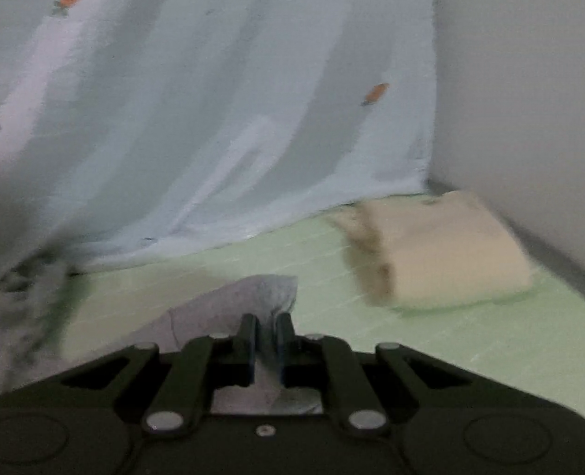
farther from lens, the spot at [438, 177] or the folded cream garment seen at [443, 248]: The spot at [438, 177]
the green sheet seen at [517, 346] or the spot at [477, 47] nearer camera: The green sheet seen at [517, 346]
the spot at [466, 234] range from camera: 32.4 cm
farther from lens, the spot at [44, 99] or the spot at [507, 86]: The spot at [507, 86]
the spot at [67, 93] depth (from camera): 31.2 cm
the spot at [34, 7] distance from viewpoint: 25.0 cm
